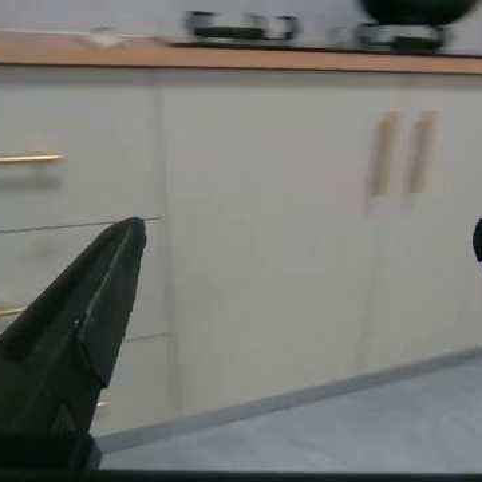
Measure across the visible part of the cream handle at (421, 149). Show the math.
Physical size ≈ 16.7 cm
Endpoints: (415, 193), (428, 111)
Apparent size = √((428 − 415)² + (193 − 111)²) = 83 px
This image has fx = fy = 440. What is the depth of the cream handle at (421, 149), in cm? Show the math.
Distance = focal length × physical size ÷ apparent size = 440 × 16.7 ÷ 83 = 88.5 cm
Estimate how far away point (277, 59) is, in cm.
69.7
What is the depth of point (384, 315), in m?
1.062
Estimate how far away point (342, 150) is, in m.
0.806
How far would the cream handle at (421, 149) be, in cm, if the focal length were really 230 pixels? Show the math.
Distance = focal length × physical size ÷ apparent size = 230 × 16.7 ÷ 83 = 46.3 cm
